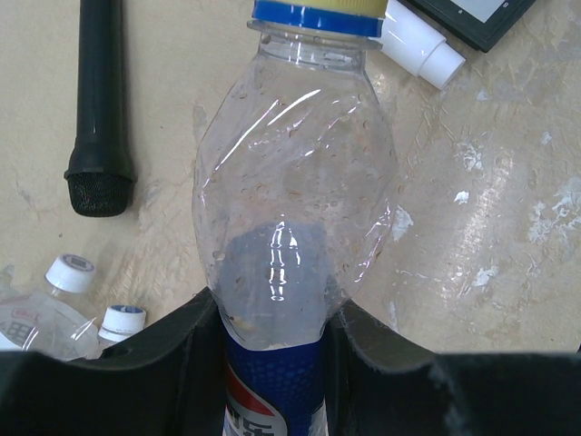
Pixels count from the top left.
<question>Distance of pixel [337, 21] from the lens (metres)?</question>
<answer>0.071 metres</answer>
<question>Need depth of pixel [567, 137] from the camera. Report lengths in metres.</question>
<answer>0.247 metres</answer>
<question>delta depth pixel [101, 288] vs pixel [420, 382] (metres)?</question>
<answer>0.270 metres</answer>
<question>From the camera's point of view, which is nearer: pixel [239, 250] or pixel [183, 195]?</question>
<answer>Pixel [239, 250]</answer>
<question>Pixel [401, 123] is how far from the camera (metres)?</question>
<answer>0.270 metres</answer>
